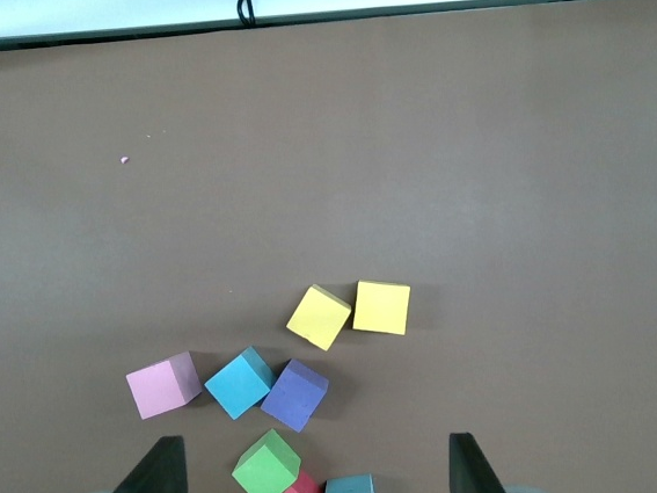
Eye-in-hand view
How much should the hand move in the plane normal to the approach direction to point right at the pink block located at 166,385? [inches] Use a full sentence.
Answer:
To center the pink block located at 166,385 on the tool axis, the gripper moves 8.3 inches to the left and 4.7 inches down.
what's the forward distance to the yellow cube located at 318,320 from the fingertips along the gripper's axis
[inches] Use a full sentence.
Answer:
The along-axis distance from the fingertips to the yellow cube located at 318,320 works out to 15.1 inches.
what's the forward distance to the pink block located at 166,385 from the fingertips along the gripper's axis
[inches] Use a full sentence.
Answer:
The along-axis distance from the fingertips to the pink block located at 166,385 works out to 14.9 inches.
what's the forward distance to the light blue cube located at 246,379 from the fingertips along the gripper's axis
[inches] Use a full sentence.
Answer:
The along-axis distance from the fingertips to the light blue cube located at 246,379 works out to 15.0 inches.
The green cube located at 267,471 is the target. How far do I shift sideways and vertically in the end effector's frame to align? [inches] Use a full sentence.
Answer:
To center the green cube located at 267,471 on the tool axis, the gripper moves 3.4 inches to the left and 9.0 inches down.
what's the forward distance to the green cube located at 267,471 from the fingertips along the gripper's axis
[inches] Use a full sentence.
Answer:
The along-axis distance from the fingertips to the green cube located at 267,471 works out to 14.7 inches.
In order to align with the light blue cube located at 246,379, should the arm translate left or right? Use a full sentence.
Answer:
In this image, the light blue cube located at 246,379 sits on the gripper's left.
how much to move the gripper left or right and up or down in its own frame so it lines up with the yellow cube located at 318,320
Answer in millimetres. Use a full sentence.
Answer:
The alignment correction needed for the yellow cube located at 318,320 in the end effector's frame is 22 millimetres to the left and 39 millimetres down.
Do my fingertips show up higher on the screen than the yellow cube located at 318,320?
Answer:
No.
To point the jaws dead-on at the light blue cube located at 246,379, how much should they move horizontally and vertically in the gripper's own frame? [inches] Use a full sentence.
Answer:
In the gripper's own frame, pointing the fingers straight at the light blue cube located at 246,379 calls for a shift of 4.4 inches to the left and 4.4 inches down.
